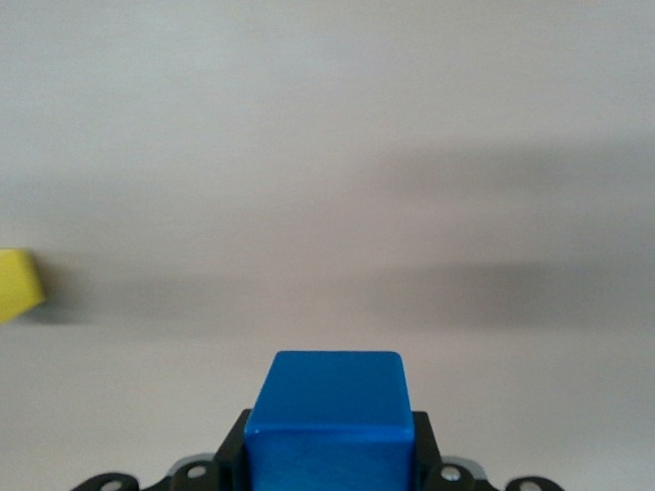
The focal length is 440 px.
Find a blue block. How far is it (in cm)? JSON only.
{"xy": [330, 430], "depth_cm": 13.1}
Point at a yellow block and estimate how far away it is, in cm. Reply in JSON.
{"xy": [21, 293], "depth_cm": 36.4}
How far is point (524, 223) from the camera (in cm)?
34.5
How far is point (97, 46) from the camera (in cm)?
30.6
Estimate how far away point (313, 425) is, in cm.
13.2
